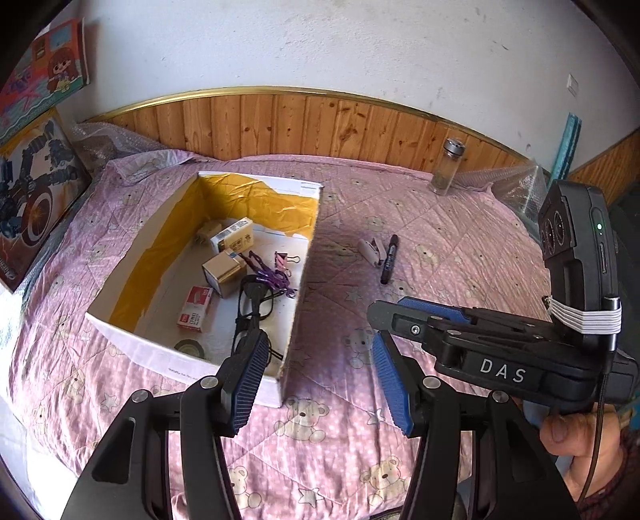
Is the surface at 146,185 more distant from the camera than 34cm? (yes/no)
yes
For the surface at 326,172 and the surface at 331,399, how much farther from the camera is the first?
~38.8cm
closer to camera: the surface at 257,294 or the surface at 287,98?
the surface at 257,294
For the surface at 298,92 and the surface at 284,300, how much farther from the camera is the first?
~17.8cm
